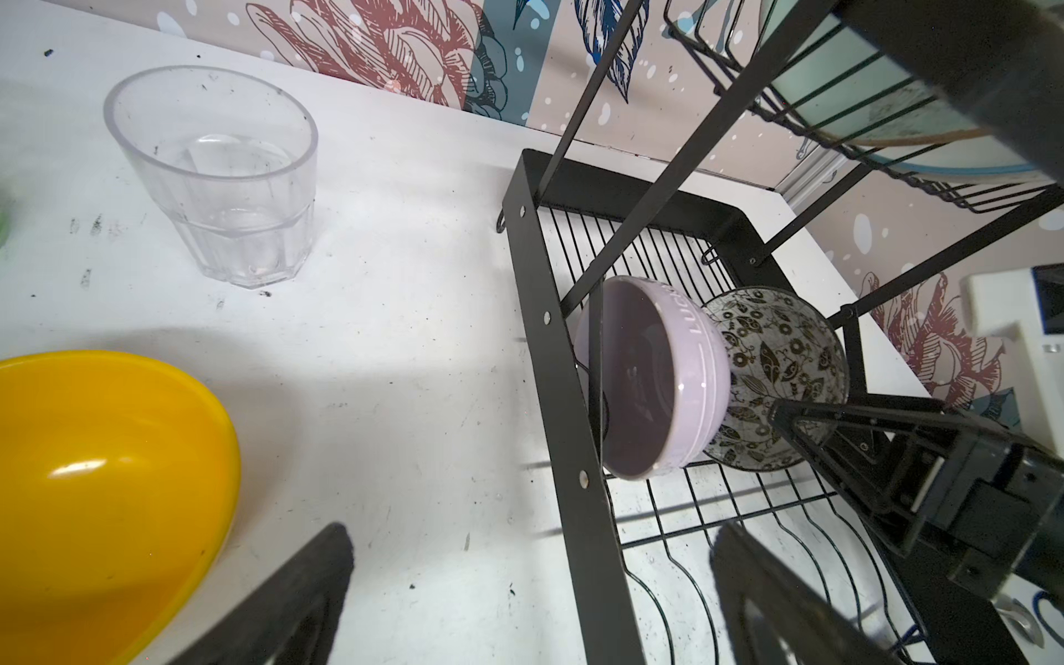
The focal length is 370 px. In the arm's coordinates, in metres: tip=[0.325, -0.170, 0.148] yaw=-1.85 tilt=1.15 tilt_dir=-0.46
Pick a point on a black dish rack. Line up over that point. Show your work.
Black dish rack: at (670, 513)
Going straight down, the gripper lands at: (428, 586)
Offset right in the image: about 0.165 m
Offset up in the image: about 0.043 m
Image right, in the arm's axes = (cos(yaw), sin(yaw)) = (cos(-1.85), sin(-1.85)) = (-0.276, -0.961)
Image up, in the arm's axes = (-sin(yaw), cos(yaw)) = (0.961, -0.276)
Move = offset right * image right + offset up * image up = 0.165 * (-0.276, -0.961) + 0.043 * (0.961, -0.276) = (-0.004, -0.170) m
New position = tip + move = (0.325, -0.170) + (-0.004, -0.170) = (0.321, -0.340) m
Length of the move = sqrt((-0.004)^2 + (-0.170)^2) = 0.170 m
Lined up before the move (within 0.02 m)? 0.170 >= 0.02, so no
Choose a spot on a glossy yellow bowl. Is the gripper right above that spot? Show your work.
Glossy yellow bowl: at (119, 453)
Going straight down, the gripper lands at: (428, 586)
Offset right in the image: about -0.147 m
Offset up in the image: about 0.043 m
Image right, in the arm's axes = (cos(yaw), sin(yaw)) = (cos(-1.85), sin(-1.85)) = (-0.276, -0.961)
Image up, in the arm's axes = (-sin(yaw), cos(yaw)) = (0.961, -0.276)
Move = offset right * image right + offset up * image up = -0.147 * (-0.276, -0.961) + 0.043 * (0.961, -0.276) = (0.082, 0.129) m
New position = tip + move = (0.325, -0.170) + (0.082, 0.129) = (0.407, -0.041) m
Length of the move = sqrt(0.082^2 + 0.129^2) = 0.153 m
Lined up (within 0.02 m)? 0.153 >= 0.02, so no
